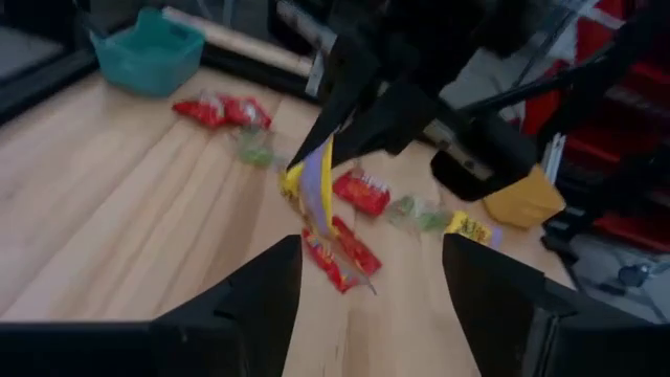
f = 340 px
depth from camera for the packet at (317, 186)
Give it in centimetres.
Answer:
15.1 cm
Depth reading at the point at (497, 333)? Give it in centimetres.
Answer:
7.6 cm
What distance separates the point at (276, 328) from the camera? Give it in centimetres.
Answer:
8.0 cm
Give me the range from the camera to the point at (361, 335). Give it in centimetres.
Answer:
31.3 cm
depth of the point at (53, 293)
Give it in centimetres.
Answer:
25.2 cm
